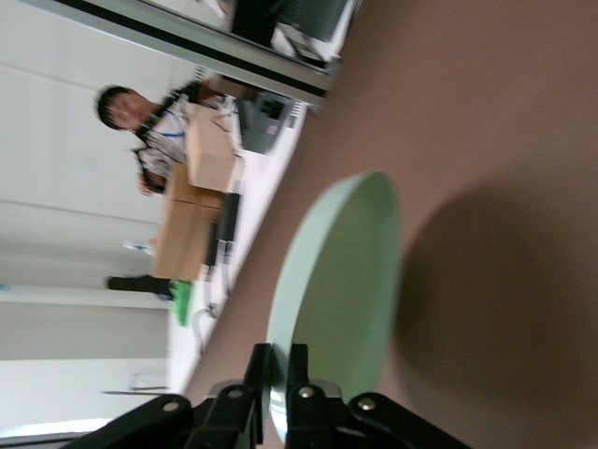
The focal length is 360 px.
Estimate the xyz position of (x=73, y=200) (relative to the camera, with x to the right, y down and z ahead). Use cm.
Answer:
(-162.5, -19.8, 255.4)

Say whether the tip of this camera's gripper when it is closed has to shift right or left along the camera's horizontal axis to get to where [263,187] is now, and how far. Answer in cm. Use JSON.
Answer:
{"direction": "left", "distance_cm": 5.8}

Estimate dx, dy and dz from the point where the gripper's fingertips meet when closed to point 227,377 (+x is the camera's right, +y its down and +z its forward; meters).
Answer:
(-0.131, 0.220, 0.520)

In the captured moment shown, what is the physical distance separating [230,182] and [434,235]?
672mm

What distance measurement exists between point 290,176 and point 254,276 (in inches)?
7.54

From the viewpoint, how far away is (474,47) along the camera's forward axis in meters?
0.265

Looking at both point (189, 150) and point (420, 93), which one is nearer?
point (420, 93)

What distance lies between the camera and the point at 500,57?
0.244 m

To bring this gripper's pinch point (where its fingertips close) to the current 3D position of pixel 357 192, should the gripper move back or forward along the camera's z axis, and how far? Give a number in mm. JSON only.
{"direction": "forward", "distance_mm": 41}

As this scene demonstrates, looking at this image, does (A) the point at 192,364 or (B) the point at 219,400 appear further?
(A) the point at 192,364

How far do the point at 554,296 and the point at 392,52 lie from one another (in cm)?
26.9

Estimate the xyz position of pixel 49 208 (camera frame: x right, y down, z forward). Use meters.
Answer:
(-1.770, -0.143, 2.521)

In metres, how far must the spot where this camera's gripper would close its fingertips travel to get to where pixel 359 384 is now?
0.095

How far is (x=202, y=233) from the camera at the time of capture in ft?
3.034

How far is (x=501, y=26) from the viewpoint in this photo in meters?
0.247

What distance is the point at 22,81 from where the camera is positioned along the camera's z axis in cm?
207.4

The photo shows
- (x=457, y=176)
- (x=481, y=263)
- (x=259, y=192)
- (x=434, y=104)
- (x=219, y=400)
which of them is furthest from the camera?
(x=259, y=192)

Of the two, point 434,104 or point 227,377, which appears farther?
point 227,377

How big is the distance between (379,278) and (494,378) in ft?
0.297

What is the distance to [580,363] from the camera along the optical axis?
0.587ft

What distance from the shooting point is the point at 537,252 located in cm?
20.5

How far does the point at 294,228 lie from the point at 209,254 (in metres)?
0.452

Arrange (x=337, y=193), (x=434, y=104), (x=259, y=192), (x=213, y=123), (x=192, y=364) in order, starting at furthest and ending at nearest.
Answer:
1. (x=213, y=123)
2. (x=192, y=364)
3. (x=259, y=192)
4. (x=434, y=104)
5. (x=337, y=193)

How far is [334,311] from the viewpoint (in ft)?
0.720

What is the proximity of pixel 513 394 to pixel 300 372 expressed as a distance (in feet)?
0.484

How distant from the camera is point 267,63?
42.4cm

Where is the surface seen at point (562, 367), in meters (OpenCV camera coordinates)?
(0.135, 0.072, 0.186)
